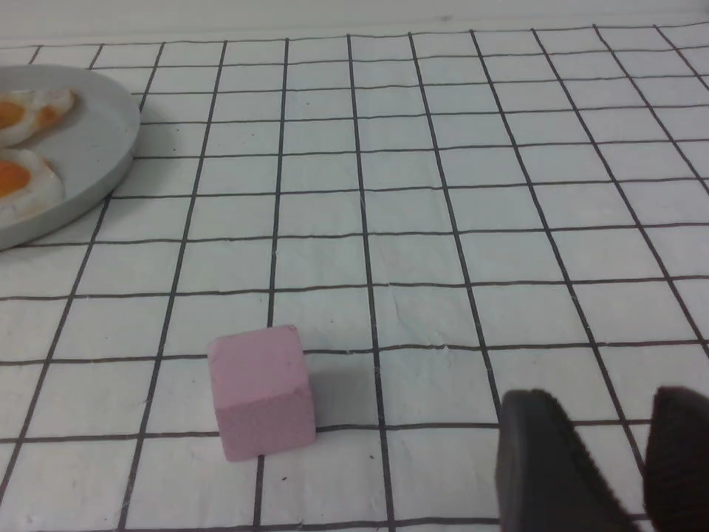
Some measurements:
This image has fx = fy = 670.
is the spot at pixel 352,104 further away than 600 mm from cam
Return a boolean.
false
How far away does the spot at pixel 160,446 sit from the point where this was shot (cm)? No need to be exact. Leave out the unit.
26
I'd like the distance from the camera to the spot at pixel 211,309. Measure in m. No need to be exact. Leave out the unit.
0.32
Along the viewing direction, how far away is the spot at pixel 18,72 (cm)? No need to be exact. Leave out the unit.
46
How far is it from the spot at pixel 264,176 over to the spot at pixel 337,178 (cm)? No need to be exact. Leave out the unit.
4
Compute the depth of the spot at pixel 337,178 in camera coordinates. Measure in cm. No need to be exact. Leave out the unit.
40
